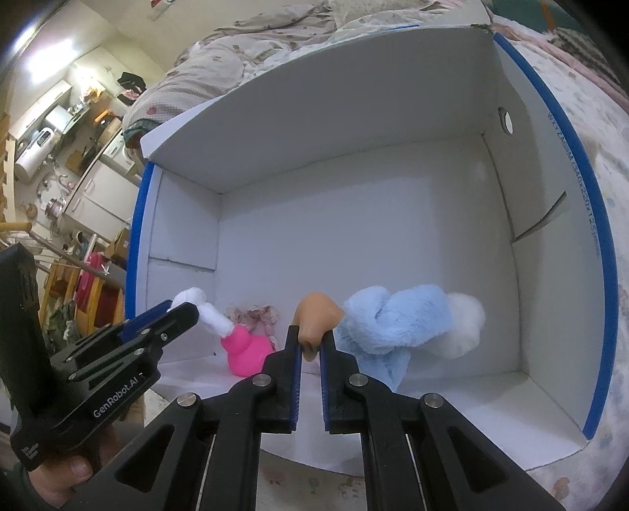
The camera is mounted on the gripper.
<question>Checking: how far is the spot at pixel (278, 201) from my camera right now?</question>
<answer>roughly 257 millimetres</answer>
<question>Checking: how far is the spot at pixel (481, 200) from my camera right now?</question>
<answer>roughly 161 millimetres</answer>
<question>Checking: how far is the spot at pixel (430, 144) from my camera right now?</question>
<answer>roughly 186 millimetres</answer>
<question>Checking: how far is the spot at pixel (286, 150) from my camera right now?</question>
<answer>roughly 220 millimetres</answer>
